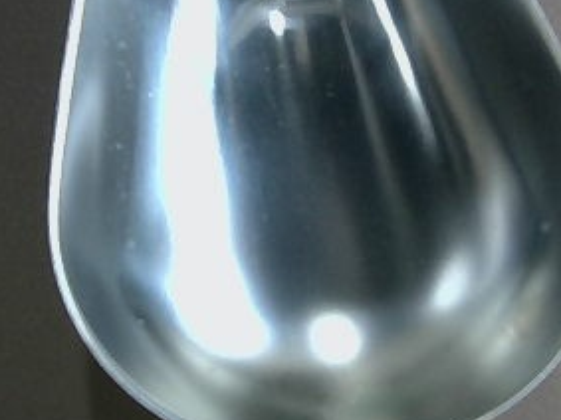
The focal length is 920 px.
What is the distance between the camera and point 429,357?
0.529ft

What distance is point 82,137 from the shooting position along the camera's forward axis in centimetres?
15.7

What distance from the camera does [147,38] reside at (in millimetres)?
167

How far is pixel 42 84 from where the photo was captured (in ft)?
0.66

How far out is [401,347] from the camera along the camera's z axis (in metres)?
0.16

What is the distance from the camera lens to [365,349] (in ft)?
0.53

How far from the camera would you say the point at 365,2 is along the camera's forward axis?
0.18 meters

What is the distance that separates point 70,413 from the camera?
0.609ft

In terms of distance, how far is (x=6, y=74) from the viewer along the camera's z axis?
200 millimetres
